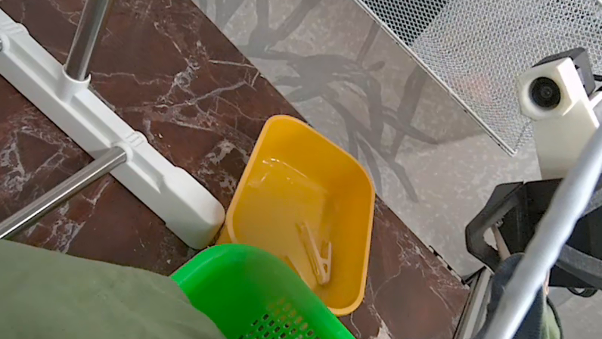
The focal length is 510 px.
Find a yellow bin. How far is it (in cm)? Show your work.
Pixel: (301, 209)
Edge pixels: (244, 172), (369, 248)
Size in pixels = √((369 - 244)² + (248 - 172)²) = 146 px
Real size ≈ 17.7 cm
Depth = focal length × real size / size in pixels = 510 × 17.7 / 146 = 61.8 cm
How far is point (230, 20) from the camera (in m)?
0.871
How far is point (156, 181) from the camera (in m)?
0.506
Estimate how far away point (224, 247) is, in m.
0.420
